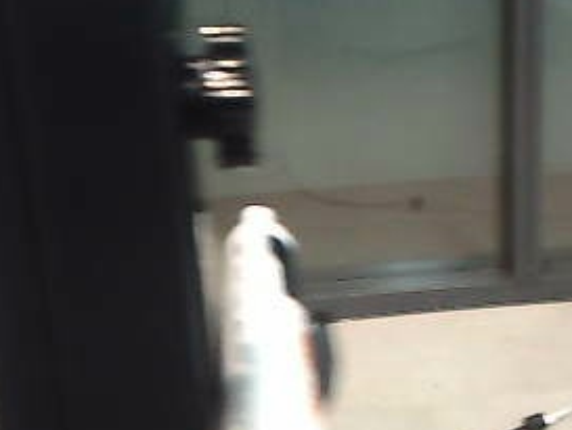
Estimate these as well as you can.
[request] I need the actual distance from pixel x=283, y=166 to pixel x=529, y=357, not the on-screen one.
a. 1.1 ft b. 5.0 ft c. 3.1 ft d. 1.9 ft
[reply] d.
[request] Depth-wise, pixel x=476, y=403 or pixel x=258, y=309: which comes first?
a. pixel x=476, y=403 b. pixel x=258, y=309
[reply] b.
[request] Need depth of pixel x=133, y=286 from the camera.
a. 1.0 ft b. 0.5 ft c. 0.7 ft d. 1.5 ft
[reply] b.
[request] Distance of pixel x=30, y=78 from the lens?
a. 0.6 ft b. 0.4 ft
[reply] b.
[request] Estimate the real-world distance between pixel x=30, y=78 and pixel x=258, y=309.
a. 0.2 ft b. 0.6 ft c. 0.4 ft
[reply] a.
